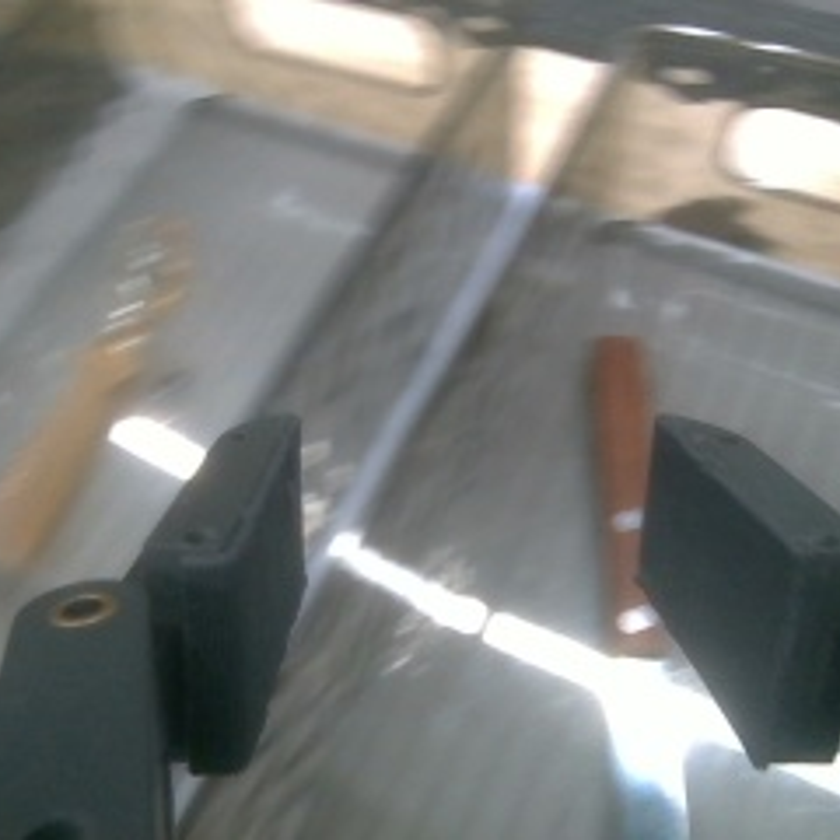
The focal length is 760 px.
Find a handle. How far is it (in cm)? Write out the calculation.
Pixel: (621, 379)
Edge pixels: (612, 336), (640, 657)
Apparent span = sqrt((640 - 612)^2 + (657 - 336)^2) = 322 px
Real span ≈ 9.6 cm
Depth = focal length * real span / apparent span = 760 * 9.6 / 322 = 22.7 cm
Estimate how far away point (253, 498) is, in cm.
8.0
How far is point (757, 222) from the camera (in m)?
0.248
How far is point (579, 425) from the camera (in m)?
0.240
